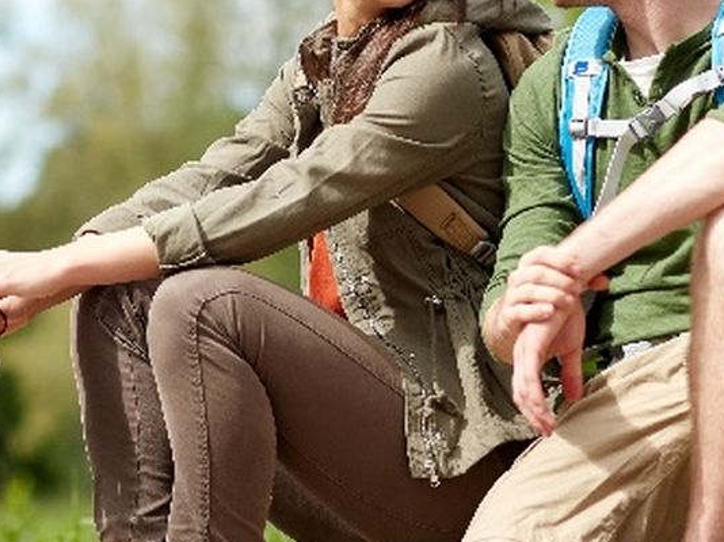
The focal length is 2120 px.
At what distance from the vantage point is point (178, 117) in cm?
3693

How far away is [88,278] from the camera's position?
406 cm

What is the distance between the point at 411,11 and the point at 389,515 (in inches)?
39.5

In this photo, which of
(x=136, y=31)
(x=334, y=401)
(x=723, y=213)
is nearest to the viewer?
(x=723, y=213)

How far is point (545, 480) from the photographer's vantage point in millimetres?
3659

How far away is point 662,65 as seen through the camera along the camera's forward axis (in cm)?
386

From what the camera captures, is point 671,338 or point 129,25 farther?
point 129,25

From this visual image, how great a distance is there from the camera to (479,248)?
13.6 ft

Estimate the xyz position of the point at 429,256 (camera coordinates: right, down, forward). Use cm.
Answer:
(13, -3, 422)

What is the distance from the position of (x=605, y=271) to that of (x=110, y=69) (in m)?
37.0

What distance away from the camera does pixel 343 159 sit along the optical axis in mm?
3999

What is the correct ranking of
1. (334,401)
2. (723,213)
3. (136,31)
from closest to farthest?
(723,213) < (334,401) < (136,31)

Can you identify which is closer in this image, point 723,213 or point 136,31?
point 723,213

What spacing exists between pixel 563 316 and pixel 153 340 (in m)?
0.82

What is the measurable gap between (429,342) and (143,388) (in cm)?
55

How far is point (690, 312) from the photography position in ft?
11.9

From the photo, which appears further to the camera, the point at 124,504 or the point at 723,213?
the point at 124,504

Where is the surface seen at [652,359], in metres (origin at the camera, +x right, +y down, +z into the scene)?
(0.51, 0.16, 3.73)

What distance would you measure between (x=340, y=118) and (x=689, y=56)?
2.47 ft

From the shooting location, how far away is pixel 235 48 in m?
34.8

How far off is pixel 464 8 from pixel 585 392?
87cm

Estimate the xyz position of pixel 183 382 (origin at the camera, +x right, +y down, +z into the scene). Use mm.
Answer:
(-322, 202, 3893)

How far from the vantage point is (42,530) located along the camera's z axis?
7167 millimetres
